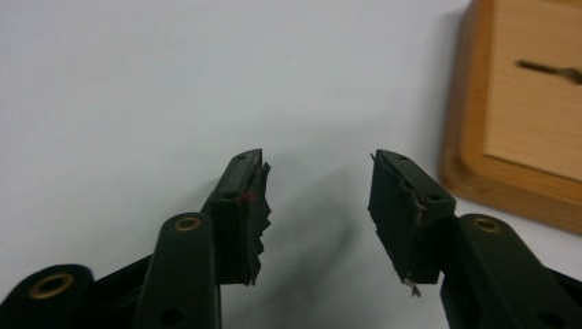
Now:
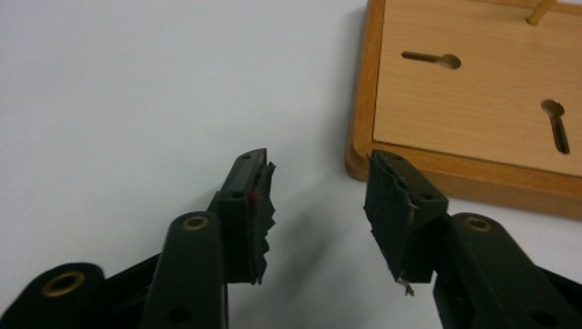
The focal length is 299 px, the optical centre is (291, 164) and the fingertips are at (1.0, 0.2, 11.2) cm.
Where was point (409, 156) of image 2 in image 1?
[526, 177]
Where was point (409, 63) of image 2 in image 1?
[525, 73]
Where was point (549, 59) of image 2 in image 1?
out of view
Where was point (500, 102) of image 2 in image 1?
out of view
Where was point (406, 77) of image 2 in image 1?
[522, 88]
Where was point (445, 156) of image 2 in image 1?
[569, 182]
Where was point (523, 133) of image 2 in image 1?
out of view
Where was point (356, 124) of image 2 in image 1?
[463, 134]
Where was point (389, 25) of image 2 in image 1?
[500, 29]
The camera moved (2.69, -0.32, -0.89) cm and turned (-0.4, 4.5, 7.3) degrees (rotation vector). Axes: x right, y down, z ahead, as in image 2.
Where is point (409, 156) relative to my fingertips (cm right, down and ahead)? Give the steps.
In image 1: (526, 177)
Lens distortion: small
Without the rotation = (526, 177) rotated by (0.4, -4.5, -7.3) degrees = (490, 147)
Shift in x = 490 - 409 = 81 px
Pixels from centre = 490 - 291 = 199 px
Depth = (focal length × move right - pixels from centre × move ahead) / shift = (299 × 2.69 - 199 × (-0.89)) / 81 = (804.31 - (-177.11)) / 81 = 981.42 / 81 = 12.1 cm
Right of the camera = (x - centre x) × depth / focal length = (409 - 291) × 12.1 / 299 = 4.8 cm
Down from the camera = (y - centre y) × depth / focal length = (156 - 164) × 12.1 / 299 = -0.3 cm
Offset = (right, down, depth) - fingertips = (4.8, -0.3, 12.1) - (1.0, 0.2, 11.2) = (3.8, -0.5, 0.9) cm
Between the fingers? maybe
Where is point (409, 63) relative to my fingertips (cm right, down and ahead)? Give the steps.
In image 1: (525, 73)
Lens distortion: small
Without the rotation = (525, 73) rotated by (0.4, -4.5, -7.3) degrees = (477, 50)
Shift in x = 477 - 409 = 68 px
Pixels from centre = 477 - 291 = 186 px
Depth = (focal length × move right - pixels from centre × move ahead) / shift = (299 × 2.69 - 186 × (-0.89)) / 68 = (804.31 - (-165.54)) / 68 = 969.85 / 68 = 14.3 cm
Right of the camera = (x - centre x) × depth / focal length = (409 - 291) × 14.3 / 299 = 5.6 cm
Down from the camera = (y - centre y) × depth / focal length = (63 - 164) × 14.3 / 299 = -4.8 cm
Offset = (right, down, depth) - fingertips = (5.6, -4.8, 14.3) - (1.0, 0.2, 11.2) = (4.6, -5.0, 3.1) cm
Between the fingers? no
